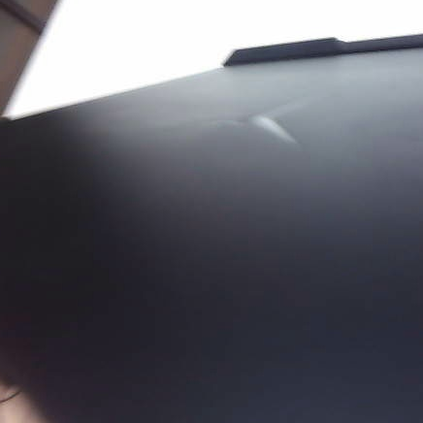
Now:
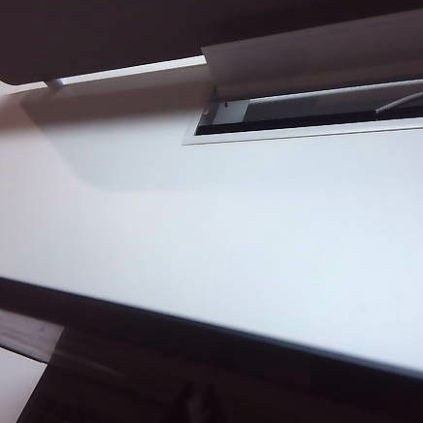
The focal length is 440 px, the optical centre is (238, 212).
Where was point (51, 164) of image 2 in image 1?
out of view
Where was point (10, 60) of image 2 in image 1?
out of view
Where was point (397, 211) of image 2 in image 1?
out of view
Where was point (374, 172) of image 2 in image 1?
out of view
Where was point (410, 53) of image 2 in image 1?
out of view
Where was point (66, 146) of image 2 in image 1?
out of view
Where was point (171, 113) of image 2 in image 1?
out of view
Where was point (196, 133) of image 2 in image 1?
out of view
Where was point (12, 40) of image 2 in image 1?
out of view
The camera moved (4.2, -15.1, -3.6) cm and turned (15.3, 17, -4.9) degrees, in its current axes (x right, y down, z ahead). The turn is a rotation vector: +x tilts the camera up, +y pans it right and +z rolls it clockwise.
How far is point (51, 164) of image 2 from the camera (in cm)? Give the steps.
Match in image 1: out of view, so can't triangulate
Estimated depth: about 62.0 cm
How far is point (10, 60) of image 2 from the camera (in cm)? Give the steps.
Match in image 1: out of view, so can't triangulate
Estimated depth: about 65.9 cm
